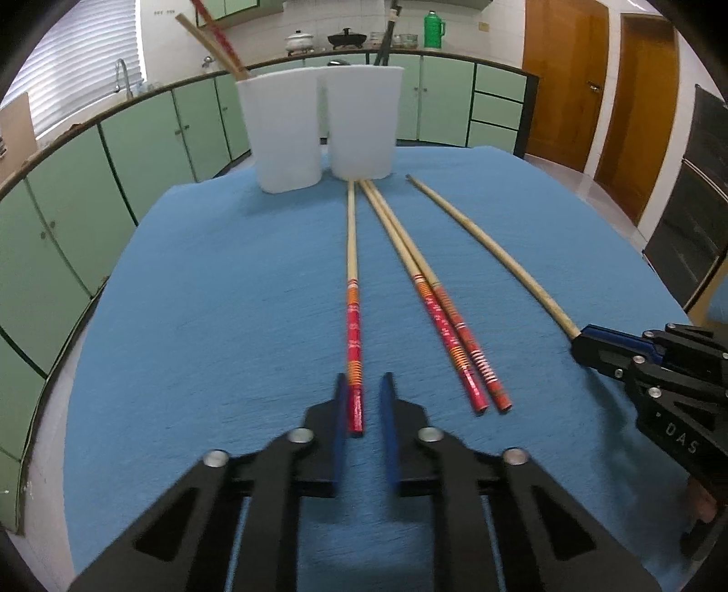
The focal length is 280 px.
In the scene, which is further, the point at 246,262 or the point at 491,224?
the point at 491,224

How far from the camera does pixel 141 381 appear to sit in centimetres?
12.2

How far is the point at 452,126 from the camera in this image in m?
1.60

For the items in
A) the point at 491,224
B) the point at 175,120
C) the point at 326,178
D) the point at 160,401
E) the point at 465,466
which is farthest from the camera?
the point at 175,120

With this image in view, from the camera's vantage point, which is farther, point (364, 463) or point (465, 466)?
point (364, 463)

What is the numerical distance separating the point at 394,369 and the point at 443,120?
2062 millimetres

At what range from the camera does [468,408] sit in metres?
0.12

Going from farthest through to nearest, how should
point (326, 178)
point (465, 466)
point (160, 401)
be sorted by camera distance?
point (326, 178) → point (160, 401) → point (465, 466)

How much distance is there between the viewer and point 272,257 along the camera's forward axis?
186 millimetres

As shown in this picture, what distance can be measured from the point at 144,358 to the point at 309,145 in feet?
0.72

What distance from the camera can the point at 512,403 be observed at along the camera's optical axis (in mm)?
115

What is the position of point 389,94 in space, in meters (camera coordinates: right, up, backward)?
(0.022, 0.190, -0.192)

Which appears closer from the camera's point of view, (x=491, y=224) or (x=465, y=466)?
(x=465, y=466)

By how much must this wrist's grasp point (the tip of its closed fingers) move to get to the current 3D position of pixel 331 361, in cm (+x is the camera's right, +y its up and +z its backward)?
(-1.6, 1.0, -0.4)

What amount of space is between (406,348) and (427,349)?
1.1cm

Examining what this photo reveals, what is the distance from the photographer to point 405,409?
96mm

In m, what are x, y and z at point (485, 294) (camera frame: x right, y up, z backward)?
(0.074, 0.009, -0.160)

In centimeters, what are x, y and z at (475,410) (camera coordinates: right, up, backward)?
(5.1, -4.6, -11.5)

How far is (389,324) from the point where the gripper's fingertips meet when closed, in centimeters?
3.5

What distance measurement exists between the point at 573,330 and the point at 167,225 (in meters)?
0.37

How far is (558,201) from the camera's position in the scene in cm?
25.7

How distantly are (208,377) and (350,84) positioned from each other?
0.790 ft

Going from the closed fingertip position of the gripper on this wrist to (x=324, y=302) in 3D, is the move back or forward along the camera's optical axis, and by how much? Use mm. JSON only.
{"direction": "forward", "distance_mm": 28}

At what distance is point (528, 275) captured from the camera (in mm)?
165

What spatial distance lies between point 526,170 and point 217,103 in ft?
6.33

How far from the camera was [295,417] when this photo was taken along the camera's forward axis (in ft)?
0.38

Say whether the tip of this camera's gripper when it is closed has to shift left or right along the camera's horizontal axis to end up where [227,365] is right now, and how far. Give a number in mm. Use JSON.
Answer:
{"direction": "left", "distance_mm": 71}
